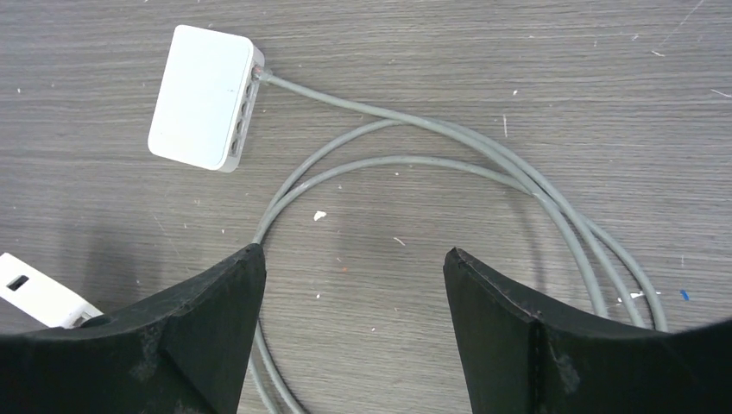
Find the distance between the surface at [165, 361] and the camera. 7.4 cm
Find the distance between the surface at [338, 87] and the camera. 29.1 cm
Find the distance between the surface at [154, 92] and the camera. 31.7 cm
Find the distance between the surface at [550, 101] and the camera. 26.5 cm
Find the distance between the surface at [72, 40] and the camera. 33.0 cm
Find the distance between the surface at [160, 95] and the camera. 29.1 cm
